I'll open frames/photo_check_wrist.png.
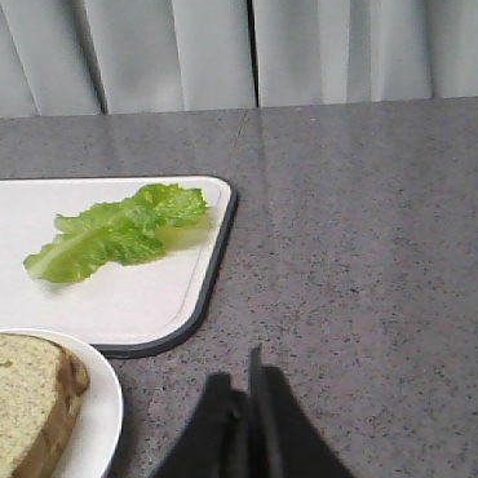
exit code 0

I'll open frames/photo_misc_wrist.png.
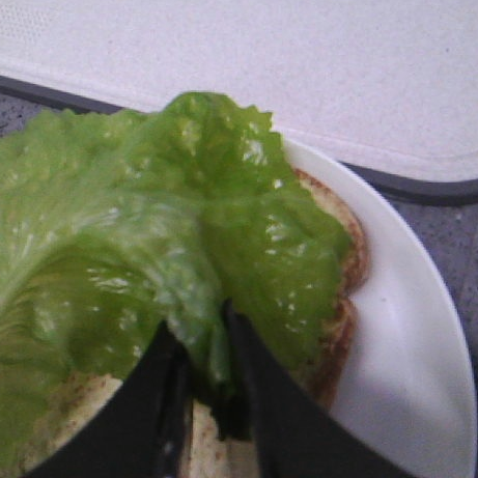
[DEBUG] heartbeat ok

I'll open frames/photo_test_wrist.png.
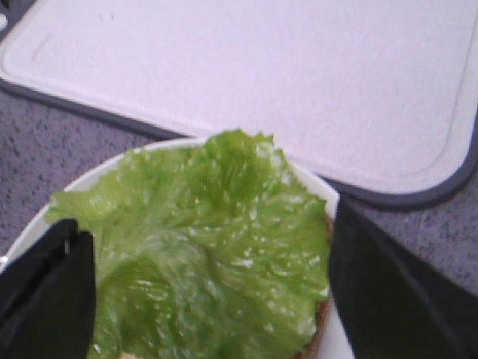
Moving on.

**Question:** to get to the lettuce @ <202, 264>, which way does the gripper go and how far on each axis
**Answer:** Left by 0.1 inches; down by 2.2 inches; forward by 2.7 inches

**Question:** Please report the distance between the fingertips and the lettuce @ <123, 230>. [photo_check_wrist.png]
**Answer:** Around 16.2 inches

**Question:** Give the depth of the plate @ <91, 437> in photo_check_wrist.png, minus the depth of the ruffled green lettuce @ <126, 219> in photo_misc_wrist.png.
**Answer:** 9.0 inches

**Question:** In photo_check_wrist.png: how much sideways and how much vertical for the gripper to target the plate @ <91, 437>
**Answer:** Left by 3.2 inches; down by 5.9 inches

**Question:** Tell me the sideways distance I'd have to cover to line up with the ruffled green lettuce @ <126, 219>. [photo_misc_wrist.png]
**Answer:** Left by 0.8 inches

